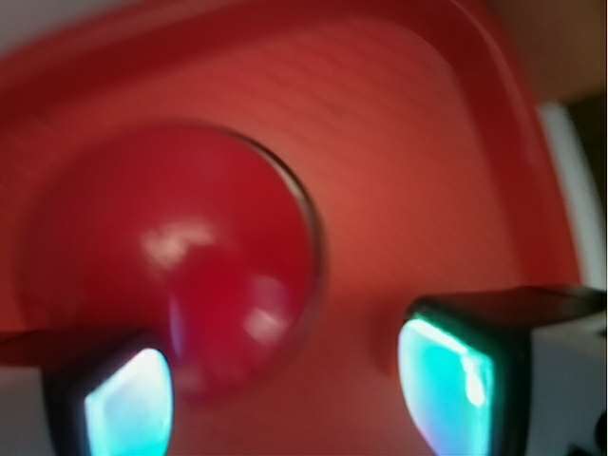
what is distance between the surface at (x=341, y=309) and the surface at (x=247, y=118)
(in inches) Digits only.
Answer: 3.0
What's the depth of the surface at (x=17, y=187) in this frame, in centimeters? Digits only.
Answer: 9.8
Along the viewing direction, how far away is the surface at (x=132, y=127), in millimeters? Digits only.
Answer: 103
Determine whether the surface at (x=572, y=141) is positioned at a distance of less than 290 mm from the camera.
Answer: Yes
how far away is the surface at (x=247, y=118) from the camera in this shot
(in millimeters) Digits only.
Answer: 108
